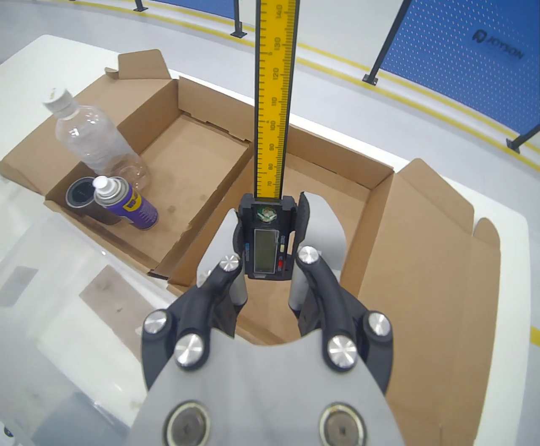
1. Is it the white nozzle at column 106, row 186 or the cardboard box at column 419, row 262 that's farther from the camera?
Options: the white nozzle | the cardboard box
the cardboard box
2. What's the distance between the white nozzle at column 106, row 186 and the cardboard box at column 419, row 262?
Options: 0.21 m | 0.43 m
0.43 m
